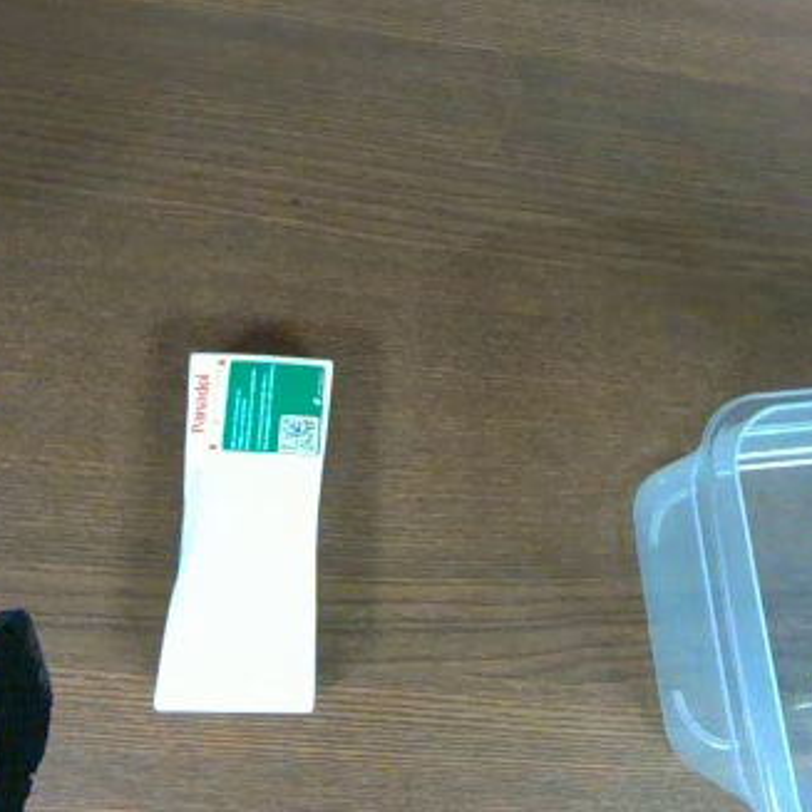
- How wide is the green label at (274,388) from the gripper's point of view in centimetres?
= 3.4
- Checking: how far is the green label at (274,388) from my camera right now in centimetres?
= 28.7
